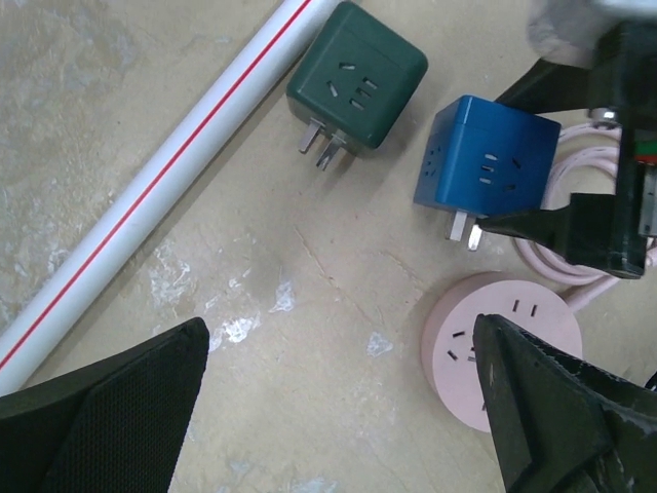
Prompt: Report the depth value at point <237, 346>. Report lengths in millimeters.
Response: 289 mm

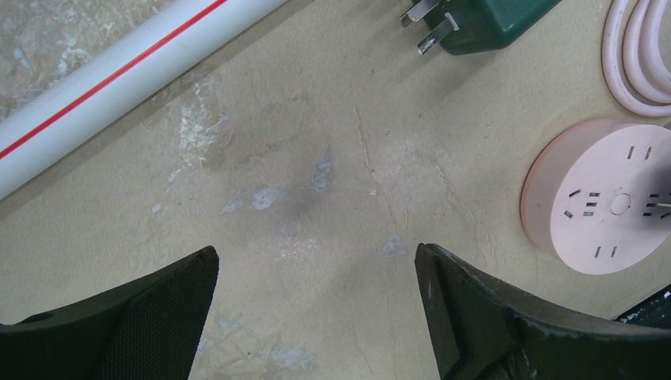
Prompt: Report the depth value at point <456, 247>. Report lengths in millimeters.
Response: 236 mm

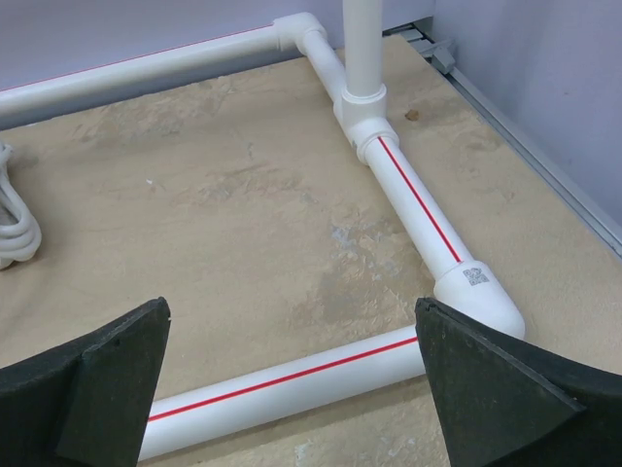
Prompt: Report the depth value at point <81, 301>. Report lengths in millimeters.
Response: 275 mm

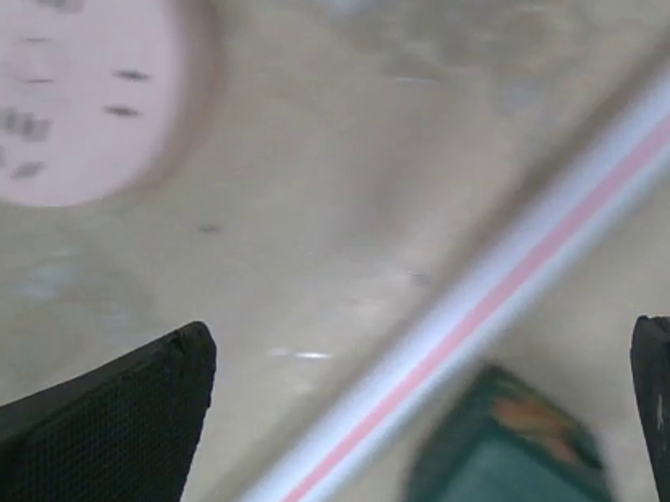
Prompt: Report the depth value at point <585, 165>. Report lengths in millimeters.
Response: 224 mm

